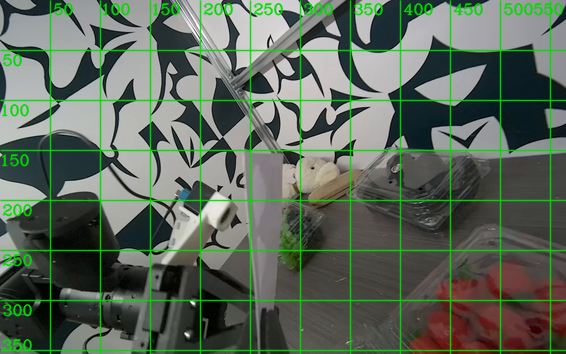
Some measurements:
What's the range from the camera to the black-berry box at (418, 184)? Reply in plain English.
Roughly 446 millimeters from the viewpoint.
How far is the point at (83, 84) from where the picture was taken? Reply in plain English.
Estimated at 619 millimeters.
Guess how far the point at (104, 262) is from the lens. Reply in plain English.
Estimated at 206 millimeters.
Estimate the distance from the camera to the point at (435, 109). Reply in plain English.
About 556 millimeters.
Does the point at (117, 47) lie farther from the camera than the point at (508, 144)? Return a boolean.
True
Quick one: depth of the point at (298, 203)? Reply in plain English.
Somewhere near 609 millimeters.
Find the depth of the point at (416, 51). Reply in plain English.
Estimated at 509 millimeters.
